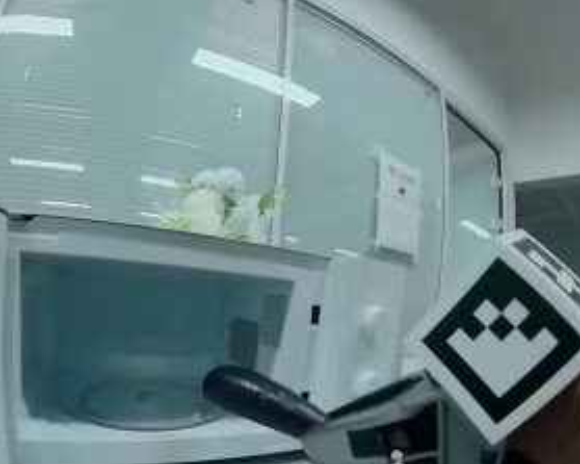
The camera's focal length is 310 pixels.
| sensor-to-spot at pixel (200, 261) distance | 29.3 cm. |
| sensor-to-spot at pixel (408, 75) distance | 180.5 cm. |
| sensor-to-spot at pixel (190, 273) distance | 30.3 cm. |
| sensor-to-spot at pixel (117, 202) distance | 87.5 cm. |
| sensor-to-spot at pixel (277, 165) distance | 120.5 cm. |
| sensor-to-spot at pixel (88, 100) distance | 87.7 cm. |
